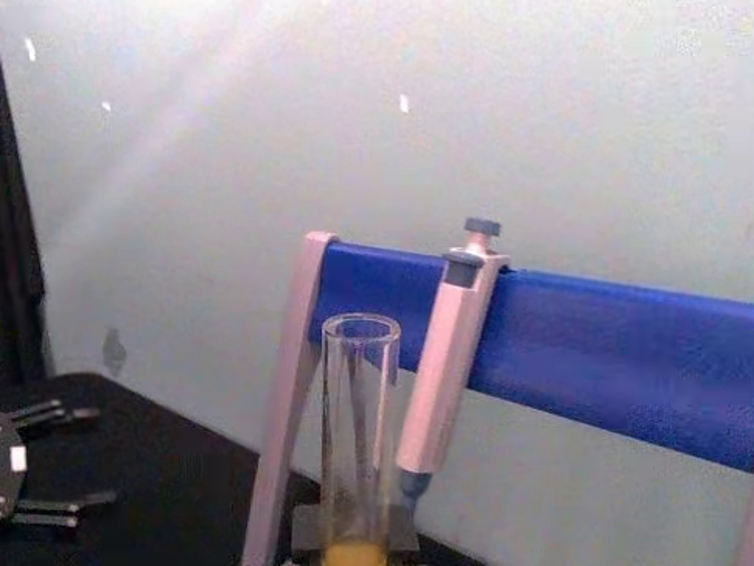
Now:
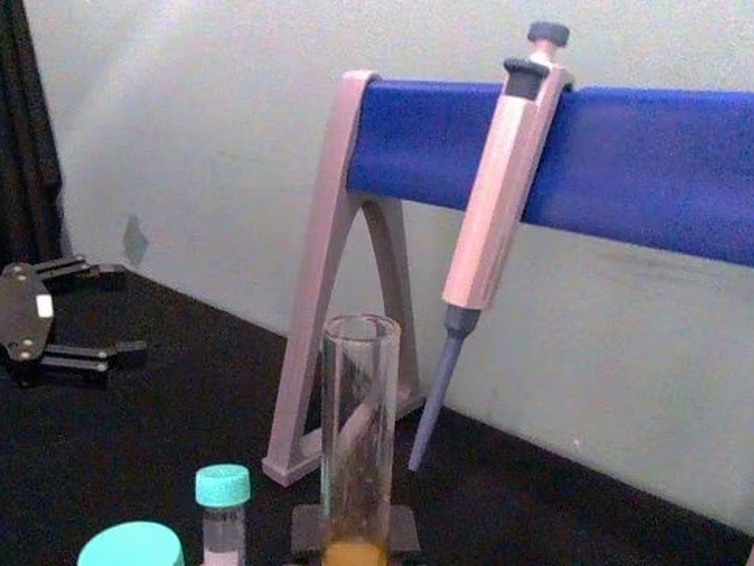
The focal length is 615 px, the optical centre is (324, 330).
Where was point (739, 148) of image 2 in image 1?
[652, 342]
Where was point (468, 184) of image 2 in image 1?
[418, 352]
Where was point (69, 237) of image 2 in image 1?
[50, 343]
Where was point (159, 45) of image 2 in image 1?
[140, 177]
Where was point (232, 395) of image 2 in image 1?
[204, 523]
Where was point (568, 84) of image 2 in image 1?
[503, 267]
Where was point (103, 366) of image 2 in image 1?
[73, 520]
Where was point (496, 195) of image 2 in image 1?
[441, 371]
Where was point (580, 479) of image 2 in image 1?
out of view
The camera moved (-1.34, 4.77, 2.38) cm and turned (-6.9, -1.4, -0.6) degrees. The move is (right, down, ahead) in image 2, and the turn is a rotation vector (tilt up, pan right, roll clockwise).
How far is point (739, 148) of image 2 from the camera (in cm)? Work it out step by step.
Match in image 1: (652, 342)
Lens distortion: small
With the camera's turn undone = (652, 342) rotated by (6.9, 1.4, 0.6) degrees = (673, 271)
Disparity in y = 271 - 148 = 123 px
Pixels from centre = 271 - 330 = -59 px
Depth = (focal length * move down - pixels from centre * move ahead) / disparity = (615 * 4.77 - (-59) * 2.38) / 123 = (2933.55 - (-140.42)) / 123 = 3073.97 / 123 = 25.0 cm
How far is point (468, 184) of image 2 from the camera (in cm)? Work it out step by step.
Match in image 1: (418, 352)
Lens distortion: small
With the camera's turn undone = (418, 352) rotated by (6.9, 1.4, 0.6) degrees = (434, 279)
Disparity in y = 279 - 184 = 95 px
Pixels from centre = 279 - 330 = -51 px
Depth = (focal length * move down - pixels from centre * move ahead) / disparity = (615 * 4.77 - (-51) * 2.38) / 95 = (2933.55 - (-121.38)) / 95 = 3054.93 / 95 = 32.2 cm
